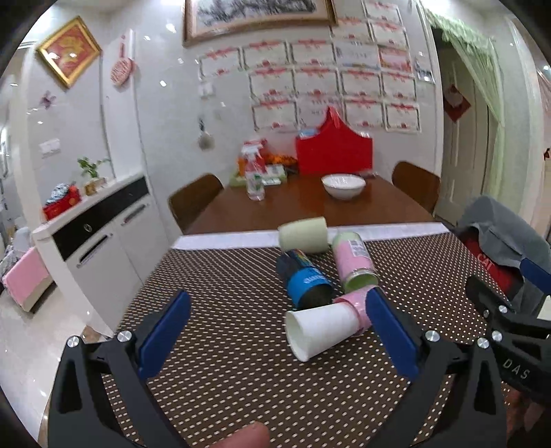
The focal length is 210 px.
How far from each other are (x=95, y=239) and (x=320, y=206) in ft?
3.71

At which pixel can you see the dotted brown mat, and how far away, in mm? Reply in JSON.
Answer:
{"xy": [241, 362], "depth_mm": 256}

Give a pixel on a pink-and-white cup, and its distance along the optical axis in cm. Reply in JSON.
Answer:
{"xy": [324, 327], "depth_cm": 23.3}

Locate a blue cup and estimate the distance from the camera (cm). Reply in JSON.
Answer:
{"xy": [305, 279], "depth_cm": 31.2}

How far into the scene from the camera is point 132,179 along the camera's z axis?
3.749 ft

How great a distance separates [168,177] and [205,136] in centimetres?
40.1

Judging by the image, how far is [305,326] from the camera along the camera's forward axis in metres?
0.23

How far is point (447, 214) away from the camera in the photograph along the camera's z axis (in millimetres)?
1912

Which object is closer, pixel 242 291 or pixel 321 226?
pixel 242 291

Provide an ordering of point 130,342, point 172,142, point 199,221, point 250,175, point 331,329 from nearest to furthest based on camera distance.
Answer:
point 130,342 → point 331,329 → point 199,221 → point 250,175 → point 172,142

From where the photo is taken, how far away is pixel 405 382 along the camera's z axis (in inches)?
7.30

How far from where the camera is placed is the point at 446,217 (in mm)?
1954

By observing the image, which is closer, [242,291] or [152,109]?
[242,291]

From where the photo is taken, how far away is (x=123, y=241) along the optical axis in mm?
1052

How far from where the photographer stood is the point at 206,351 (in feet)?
0.89

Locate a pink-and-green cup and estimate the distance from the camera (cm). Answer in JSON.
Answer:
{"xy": [355, 262], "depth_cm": 32.9}

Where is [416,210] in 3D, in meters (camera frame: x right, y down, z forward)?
(0.480, -0.072, 0.613)

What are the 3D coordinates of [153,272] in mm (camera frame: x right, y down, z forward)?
(-308, 102, 456)

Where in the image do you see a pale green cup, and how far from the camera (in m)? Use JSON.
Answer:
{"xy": [303, 236], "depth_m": 0.439}

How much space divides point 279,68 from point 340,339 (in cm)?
130.0

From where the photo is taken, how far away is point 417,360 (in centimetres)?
5.5

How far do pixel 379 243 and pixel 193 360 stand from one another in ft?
1.53
